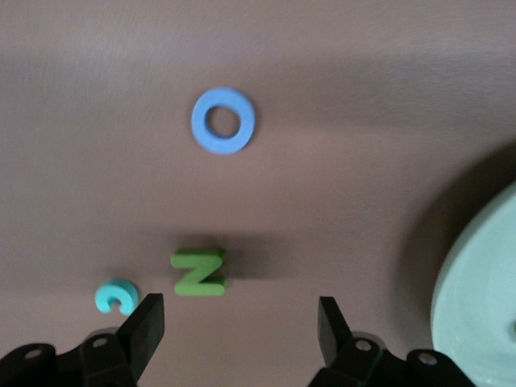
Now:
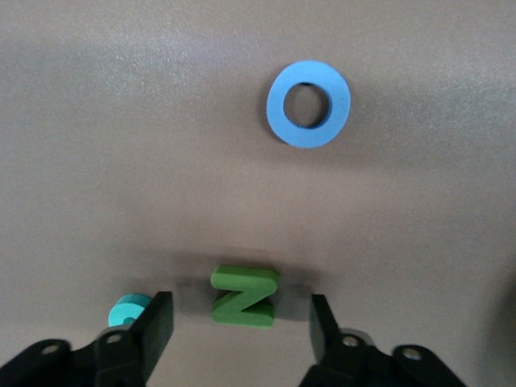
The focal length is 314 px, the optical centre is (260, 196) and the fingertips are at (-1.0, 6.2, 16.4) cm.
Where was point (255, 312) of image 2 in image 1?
[209, 282]
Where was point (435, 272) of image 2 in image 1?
[345, 237]
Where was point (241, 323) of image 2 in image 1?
[199, 293]
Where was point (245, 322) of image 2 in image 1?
[202, 292]
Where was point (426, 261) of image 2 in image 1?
[337, 229]
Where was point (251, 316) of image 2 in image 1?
[206, 286]
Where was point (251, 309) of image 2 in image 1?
[205, 280]
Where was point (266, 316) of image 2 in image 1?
[218, 285]
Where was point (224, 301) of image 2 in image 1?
[183, 276]
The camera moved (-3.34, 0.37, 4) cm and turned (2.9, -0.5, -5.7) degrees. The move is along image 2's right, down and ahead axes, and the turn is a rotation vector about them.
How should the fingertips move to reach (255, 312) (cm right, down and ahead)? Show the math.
In image 1: (209, 282)
Lens distortion: small
With the camera's turn undone = (209, 282) rotated by (-2.9, 0.5, 5.7) degrees = (202, 294)
Disparity in x = 202 - 255 = -53 px
Pixels from centre = 202 - 260 = -58 px
Depth = (focal length · move right - pixels from centre · move ahead) / disparity = (314 · (-3.34) - (-58) · 4) / (-53) = (-1048.76 - (-232)) / (-53) = -816.76 / (-53) = 15.4 cm
Right of the camera = (x - centre x) · depth / focal length = (255 - 260) · 15.4 / 314 = -0.2 cm
Down from the camera = (y - centre y) · depth / focal length = (312 - 196) · 15.4 / 314 = 5.7 cm
From the fingertips = (right, down, depth) - fingertips = (-0.2, 5.7, 15.4) - (-1.0, 6.2, 16.4) = (0.8, -0.5, -1.0) cm
Between the fingers? yes
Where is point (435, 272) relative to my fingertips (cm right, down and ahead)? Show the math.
In image 1: (345, 237)
Lens distortion: small
With the camera's turn undone = (345, 237) rotated by (-2.9, 0.5, 5.7) degrees = (343, 262)
Disparity in x = 343 - 435 = -92 px
Pixels from centre = 343 - 260 = 83 px
Depth = (focal length · move right - pixels from centre · move ahead) / disparity = (314 · (-3.34) - 83 · 4) / (-92) = (-1048.76 - 332) / (-92) = -1380.76 / (-92) = 15.0 cm
Right of the camera = (x - centre x) · depth / focal length = (435 - 260) · 15.0 / 314 = 8.4 cm
Down from the camera = (y - centre y) · depth / focal length = (272 - 196) · 15.0 / 314 = 3.6 cm
From the fingertips = (right, down, depth) - fingertips = (8.4, 3.6, 15.0) - (-1.0, 6.2, 16.4) = (9.4, -2.6, -1.4) cm
Between the fingers? no
